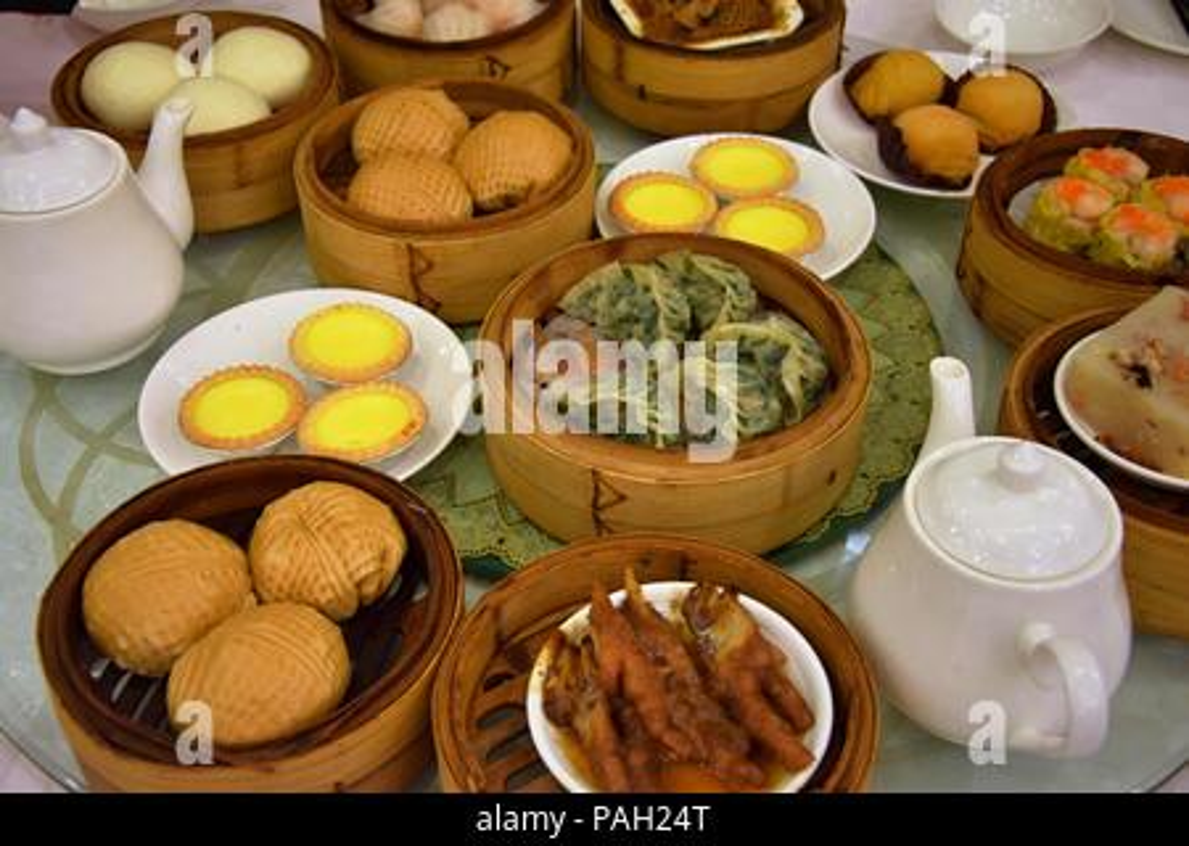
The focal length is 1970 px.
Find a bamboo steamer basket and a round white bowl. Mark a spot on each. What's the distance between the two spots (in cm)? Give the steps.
Bamboo steamer basket: at (566, 588), depth ≈ 83.1 cm
Round white bowl: at (669, 606), depth ≈ 80.4 cm
Offset in the image plane ≈ 4.3 cm
Depth offset = 83.1 − 80.4 = 2.7 cm
Distance = √(offset in the image plane² + depth offset²) = √(4.3² + 2.7²) = 5.1 cm
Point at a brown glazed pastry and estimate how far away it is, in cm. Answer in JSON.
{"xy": [262, 675], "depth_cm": 76.4}
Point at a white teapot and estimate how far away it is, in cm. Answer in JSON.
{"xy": [994, 588], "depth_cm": 74.5}
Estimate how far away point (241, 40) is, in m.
1.130
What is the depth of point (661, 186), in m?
1.101
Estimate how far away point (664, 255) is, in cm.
98.1
